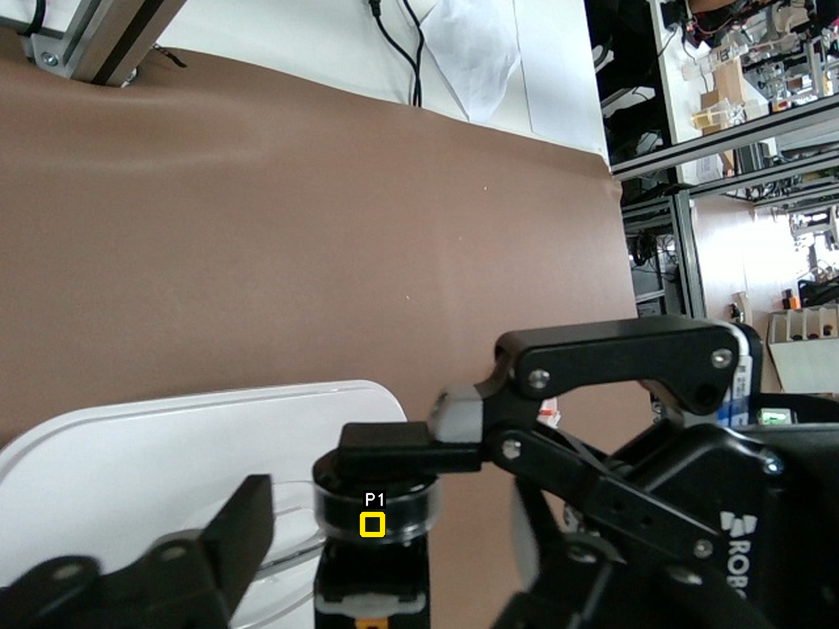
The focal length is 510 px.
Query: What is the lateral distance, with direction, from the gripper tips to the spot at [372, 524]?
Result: Left: 0.003 metres.
